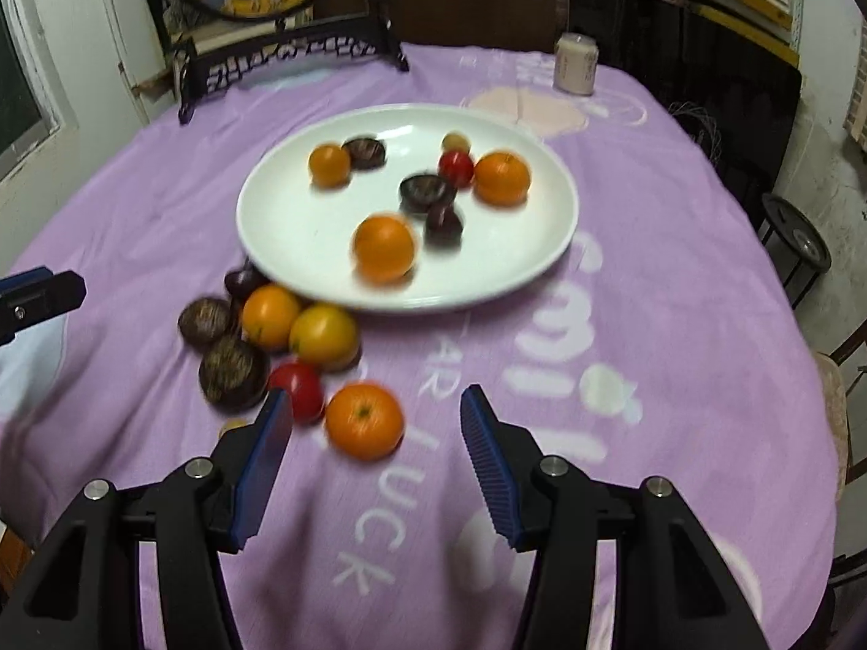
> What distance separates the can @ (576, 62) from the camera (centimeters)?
41.3
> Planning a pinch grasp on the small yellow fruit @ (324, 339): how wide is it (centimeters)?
3.7
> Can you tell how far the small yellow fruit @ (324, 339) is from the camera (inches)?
7.6
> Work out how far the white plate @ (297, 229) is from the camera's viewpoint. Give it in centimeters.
28.5
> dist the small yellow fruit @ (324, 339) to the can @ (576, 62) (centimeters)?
52.8
